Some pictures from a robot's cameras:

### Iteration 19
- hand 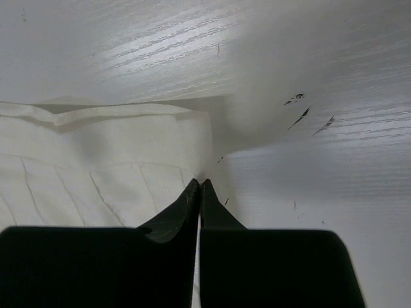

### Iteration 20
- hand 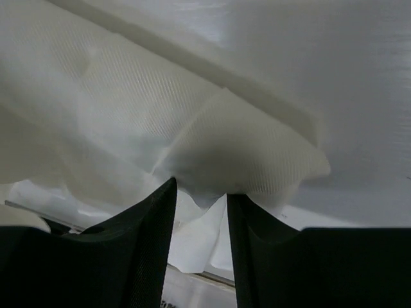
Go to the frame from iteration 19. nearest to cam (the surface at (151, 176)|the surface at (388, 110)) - The surface at (388, 110)
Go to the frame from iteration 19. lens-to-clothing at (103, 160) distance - 181mm
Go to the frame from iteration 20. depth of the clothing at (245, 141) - 112mm
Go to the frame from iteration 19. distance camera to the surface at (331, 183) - 152mm
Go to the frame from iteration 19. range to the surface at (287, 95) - 130mm
